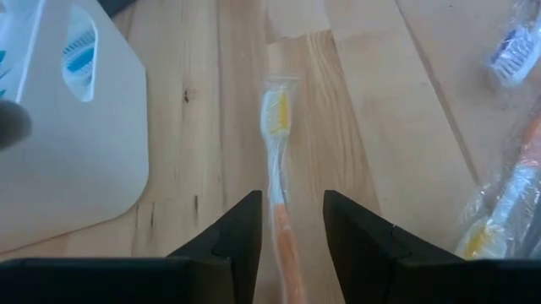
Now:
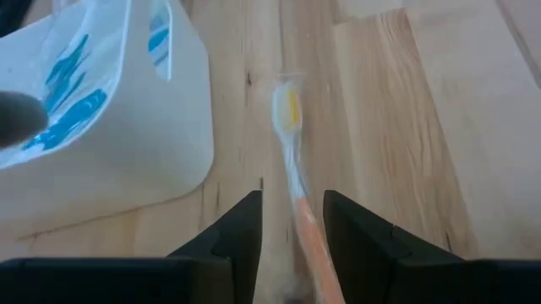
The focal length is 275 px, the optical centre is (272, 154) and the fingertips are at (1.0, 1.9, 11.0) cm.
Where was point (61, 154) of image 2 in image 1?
out of view
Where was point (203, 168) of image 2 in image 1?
[138, 187]
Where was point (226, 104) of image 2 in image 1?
[162, 120]
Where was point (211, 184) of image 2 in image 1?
[146, 204]
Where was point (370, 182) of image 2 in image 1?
[299, 195]
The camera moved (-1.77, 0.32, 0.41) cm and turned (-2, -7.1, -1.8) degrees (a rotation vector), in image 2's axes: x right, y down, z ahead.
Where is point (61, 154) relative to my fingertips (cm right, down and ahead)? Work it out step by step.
Same point in image 1: out of view, so can't triangulate
Estimated depth ~ 9.0 cm
Right of the camera = (x - centre x) * depth / focal length = (61 - 272) * 9.0 / 275 = -6.9 cm
Down from the camera = (y - centre y) * depth / focal length = (154 - 154) * 9.0 / 275 = 0.0 cm
Offset = (right, down, depth) - fingertips = (-6.9, 0.0, 9.0) - (1.0, 1.9, 11.0) = (-7.9, -1.9, -2.0) cm
Between the fingers? no
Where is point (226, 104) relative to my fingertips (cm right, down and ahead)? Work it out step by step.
Same point in image 1: (162, 120)
Lens distortion: small
Corrected for the turn = (162, 120) rotated by (2, 7.1, 1.8) degrees = (201, 109)
Shift in x = 201 - 226 = -25 px
Pixels from centre = 201 - 272 = -71 px
Depth = (focal length * move right - pixels from centre * move ahead) / shift = (275 * (-1.77) - (-71) * 0.41) / (-25) = (-486.75 - (-29.11)) / (-25) = -457.64 / (-25) = 18.3 cm
Right of the camera = (x - centre x) * depth / focal length = (226 - 272) * 18.3 / 275 = -3.1 cm
Down from the camera = (y - centre y) * depth / focal length = (104 - 154) * 18.3 / 275 = -3.3 cm
Offset = (right, down, depth) - fingertips = (-3.1, -3.3, 18.3) - (1.0, 1.9, 11.0) = (-4.1, -5.2, 7.3) cm
Between the fingers? no
